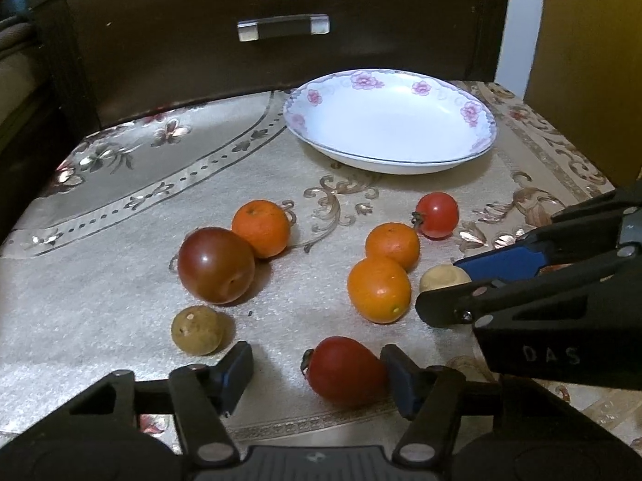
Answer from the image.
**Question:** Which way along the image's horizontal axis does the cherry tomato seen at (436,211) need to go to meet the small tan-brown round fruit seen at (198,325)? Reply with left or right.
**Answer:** left

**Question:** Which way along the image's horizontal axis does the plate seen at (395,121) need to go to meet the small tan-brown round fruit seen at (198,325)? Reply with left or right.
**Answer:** left

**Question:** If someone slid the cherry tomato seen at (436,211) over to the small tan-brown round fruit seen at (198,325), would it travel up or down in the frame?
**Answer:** down

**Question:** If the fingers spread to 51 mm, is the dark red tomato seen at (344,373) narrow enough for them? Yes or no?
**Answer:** yes

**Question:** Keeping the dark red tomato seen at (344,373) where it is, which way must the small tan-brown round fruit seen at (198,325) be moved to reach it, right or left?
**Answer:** right

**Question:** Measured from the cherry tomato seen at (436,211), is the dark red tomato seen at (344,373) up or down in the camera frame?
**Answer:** down

